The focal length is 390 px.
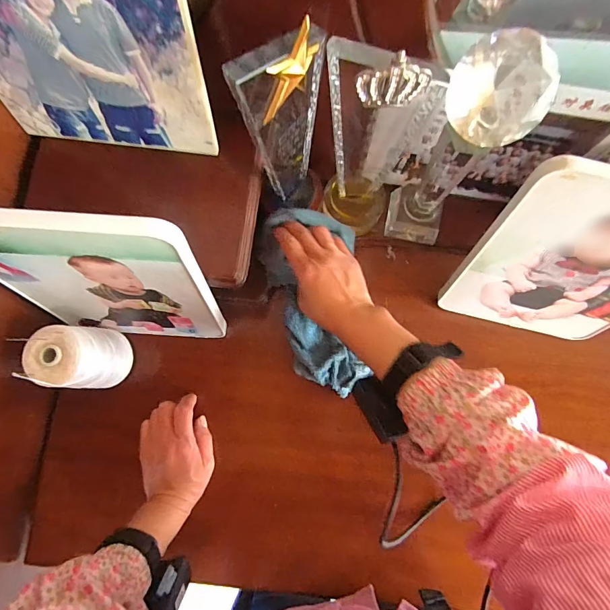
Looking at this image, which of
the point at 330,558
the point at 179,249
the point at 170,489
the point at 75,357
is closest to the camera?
the point at 179,249

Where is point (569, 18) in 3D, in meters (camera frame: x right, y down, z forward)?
(0.301, -0.326, 0.441)

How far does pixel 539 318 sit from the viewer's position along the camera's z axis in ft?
1.60

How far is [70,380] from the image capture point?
39.4 centimetres

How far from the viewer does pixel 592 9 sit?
425mm

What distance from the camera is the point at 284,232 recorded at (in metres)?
0.44

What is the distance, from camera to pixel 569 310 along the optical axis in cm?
46.1

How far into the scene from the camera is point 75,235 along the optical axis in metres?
0.30

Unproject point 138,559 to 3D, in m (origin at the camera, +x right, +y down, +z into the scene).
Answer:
(-0.159, 0.243, 0.369)

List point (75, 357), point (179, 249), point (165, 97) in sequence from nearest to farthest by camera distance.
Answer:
point (179, 249), point (165, 97), point (75, 357)

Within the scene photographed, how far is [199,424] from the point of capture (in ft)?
1.57

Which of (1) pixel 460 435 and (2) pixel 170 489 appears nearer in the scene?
(1) pixel 460 435

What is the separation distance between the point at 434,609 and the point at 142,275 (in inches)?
17.17

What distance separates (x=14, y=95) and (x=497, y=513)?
1.785ft

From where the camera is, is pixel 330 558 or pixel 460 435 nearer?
pixel 460 435

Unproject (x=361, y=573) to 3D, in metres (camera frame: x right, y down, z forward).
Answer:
(0.071, 0.336, 0.485)

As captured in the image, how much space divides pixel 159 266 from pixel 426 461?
11.12 inches

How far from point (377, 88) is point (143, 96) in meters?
0.21

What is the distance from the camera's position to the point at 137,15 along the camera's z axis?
11.18 inches

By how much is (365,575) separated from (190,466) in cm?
26.0

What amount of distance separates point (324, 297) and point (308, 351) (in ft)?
0.35

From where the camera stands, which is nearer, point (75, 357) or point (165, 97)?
point (165, 97)

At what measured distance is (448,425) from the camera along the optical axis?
1.040 ft
